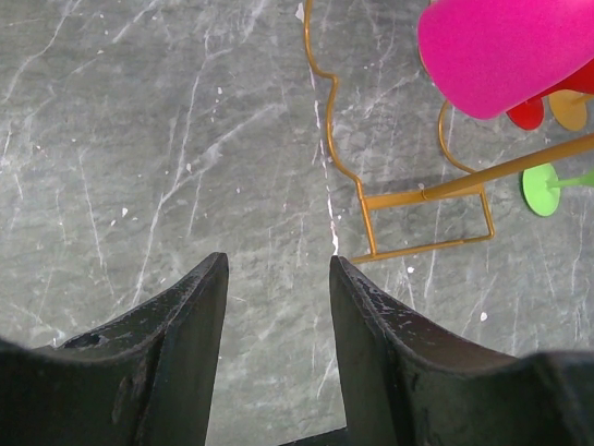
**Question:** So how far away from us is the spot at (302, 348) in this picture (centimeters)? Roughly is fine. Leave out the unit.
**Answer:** 39

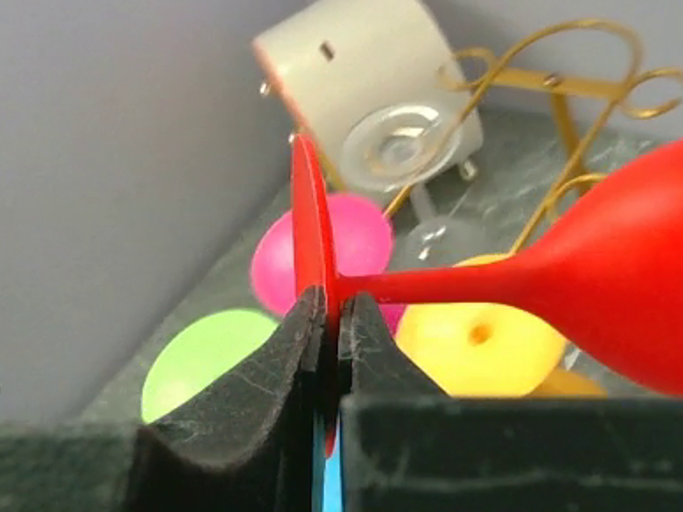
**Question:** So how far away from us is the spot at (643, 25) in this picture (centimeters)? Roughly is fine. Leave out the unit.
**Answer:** 64

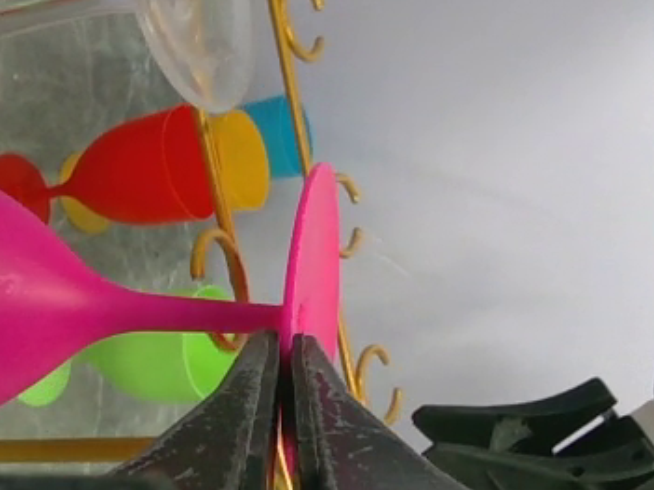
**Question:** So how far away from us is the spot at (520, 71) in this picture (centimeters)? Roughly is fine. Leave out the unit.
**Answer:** 76

